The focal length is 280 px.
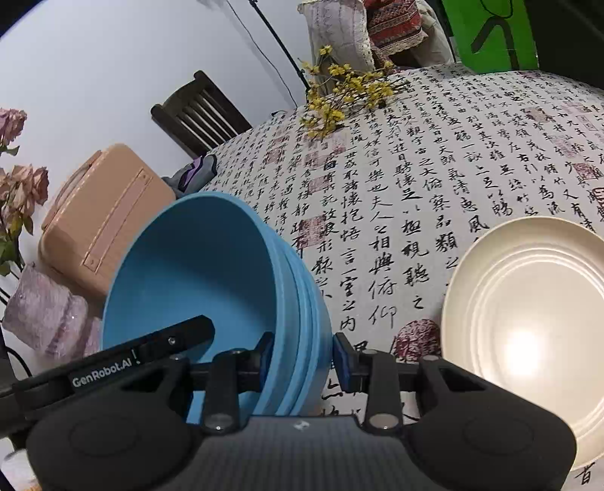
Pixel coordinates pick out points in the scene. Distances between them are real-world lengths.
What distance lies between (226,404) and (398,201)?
0.318 metres

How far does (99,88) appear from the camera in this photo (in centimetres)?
57.2

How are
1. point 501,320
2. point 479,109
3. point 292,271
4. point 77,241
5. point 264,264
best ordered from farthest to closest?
point 77,241 > point 479,109 > point 501,320 > point 264,264 > point 292,271

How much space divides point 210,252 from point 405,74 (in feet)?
2.185

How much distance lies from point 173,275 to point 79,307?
37.0cm

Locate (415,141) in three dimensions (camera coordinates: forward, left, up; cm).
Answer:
(37.1, -17.2, 20.0)

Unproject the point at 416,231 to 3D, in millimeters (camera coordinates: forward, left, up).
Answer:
(289, -125, 45)

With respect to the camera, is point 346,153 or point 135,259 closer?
point 135,259

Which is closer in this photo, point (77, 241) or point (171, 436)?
point (171, 436)

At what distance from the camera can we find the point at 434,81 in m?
0.453

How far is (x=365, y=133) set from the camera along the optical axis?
17.40 inches

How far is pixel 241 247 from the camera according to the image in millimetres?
161

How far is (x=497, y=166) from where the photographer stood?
0.902 feet

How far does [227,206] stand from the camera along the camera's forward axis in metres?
0.138

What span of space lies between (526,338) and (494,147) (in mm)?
269

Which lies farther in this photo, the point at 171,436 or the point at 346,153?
the point at 346,153

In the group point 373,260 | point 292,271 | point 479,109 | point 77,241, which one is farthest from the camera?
point 77,241

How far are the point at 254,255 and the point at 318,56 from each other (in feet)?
4.076

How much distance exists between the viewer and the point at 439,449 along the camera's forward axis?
43 mm

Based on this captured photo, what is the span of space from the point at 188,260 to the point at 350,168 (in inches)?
12.29

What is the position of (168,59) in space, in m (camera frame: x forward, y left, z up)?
(0.837, 0.576, 0.914)

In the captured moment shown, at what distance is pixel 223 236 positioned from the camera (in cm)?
16.1

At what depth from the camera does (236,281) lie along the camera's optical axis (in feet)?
0.582
